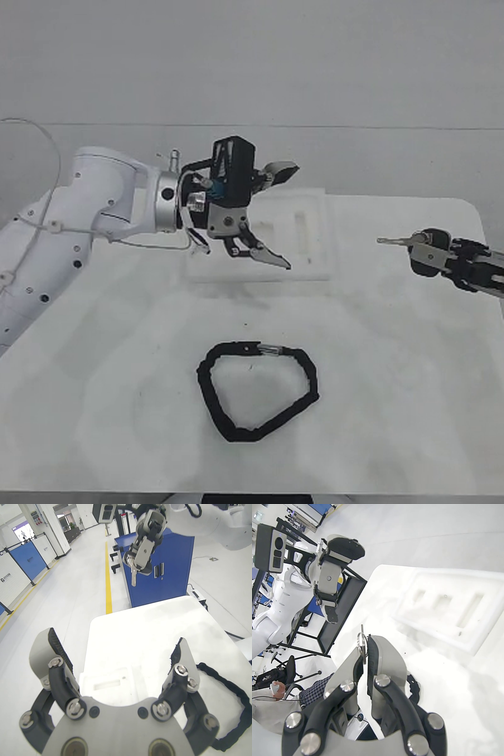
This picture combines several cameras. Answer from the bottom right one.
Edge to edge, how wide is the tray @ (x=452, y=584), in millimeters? 212 mm
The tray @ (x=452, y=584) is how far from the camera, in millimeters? 409 mm
